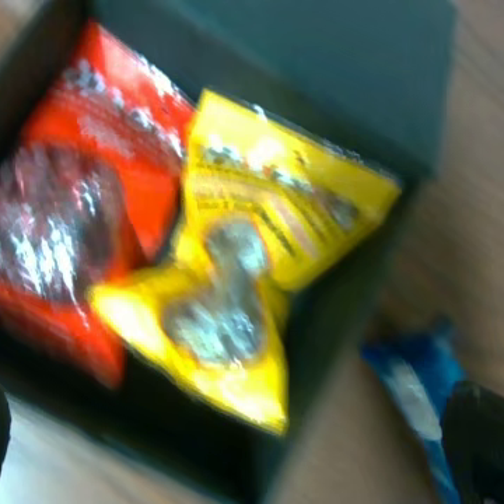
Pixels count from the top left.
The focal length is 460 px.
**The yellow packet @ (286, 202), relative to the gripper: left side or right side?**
Right.

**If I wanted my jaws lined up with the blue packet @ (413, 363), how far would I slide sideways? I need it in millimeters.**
Right: 115 millimeters.

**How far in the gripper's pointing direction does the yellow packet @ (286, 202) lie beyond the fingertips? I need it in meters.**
Approximately 0.15 meters.

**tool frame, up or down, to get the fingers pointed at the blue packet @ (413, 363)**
Down.

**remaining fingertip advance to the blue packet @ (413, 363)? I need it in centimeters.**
Approximately 15 centimeters.

